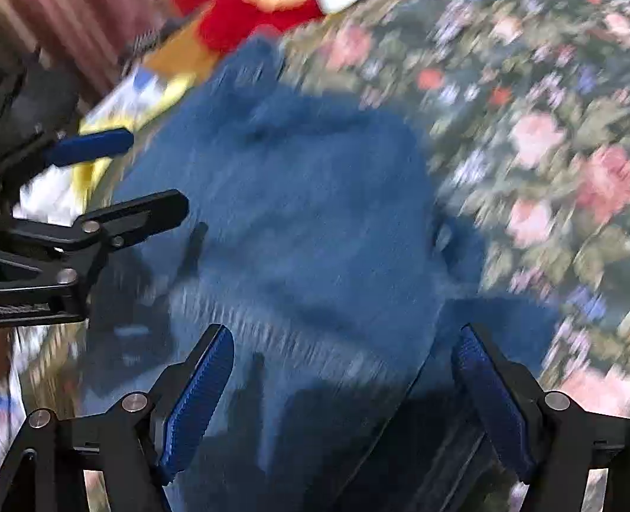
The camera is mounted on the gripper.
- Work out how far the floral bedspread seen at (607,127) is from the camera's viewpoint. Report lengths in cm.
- Roughly 19.0 centimeters.
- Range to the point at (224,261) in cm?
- Roughly 16.8 centimeters.
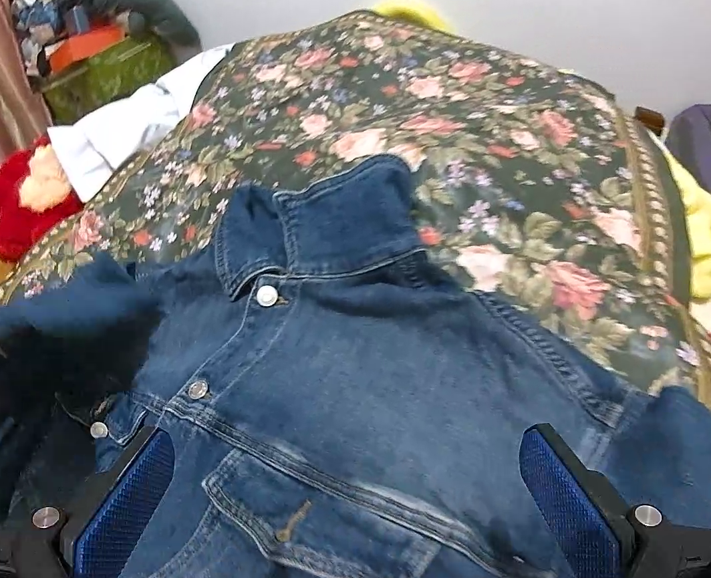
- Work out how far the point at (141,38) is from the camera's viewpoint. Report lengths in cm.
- Roughly 129.0 centimeters.
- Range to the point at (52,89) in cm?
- Roughly 120.4 centimeters.
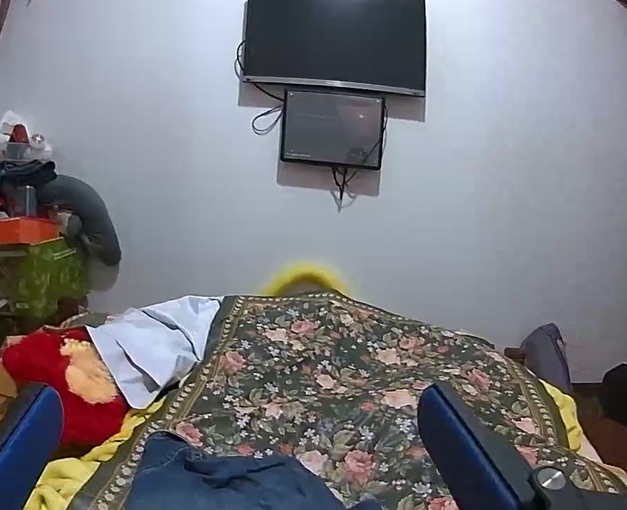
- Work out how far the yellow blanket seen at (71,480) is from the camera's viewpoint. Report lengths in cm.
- Roughly 40.9 centimeters.
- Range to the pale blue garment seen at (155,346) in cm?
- Roughly 83.3 centimeters.
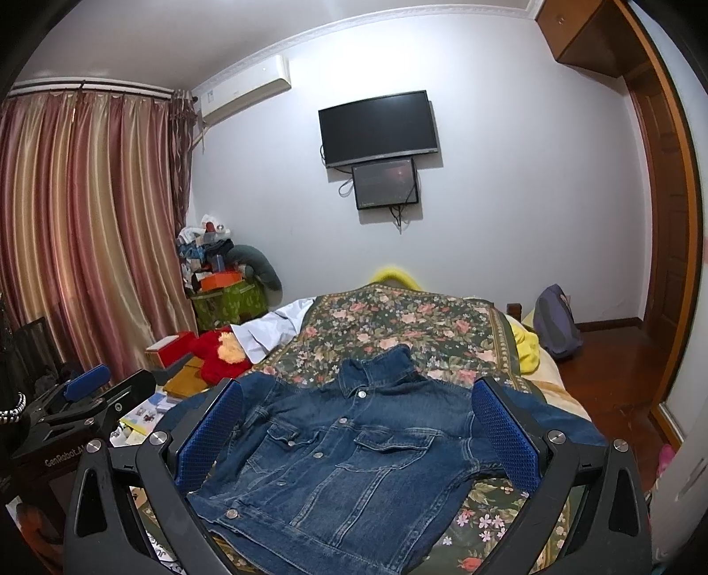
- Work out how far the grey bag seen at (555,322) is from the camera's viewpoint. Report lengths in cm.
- Roughly 134.9 centimeters.
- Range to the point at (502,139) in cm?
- Roughly 134.0 centimeters.
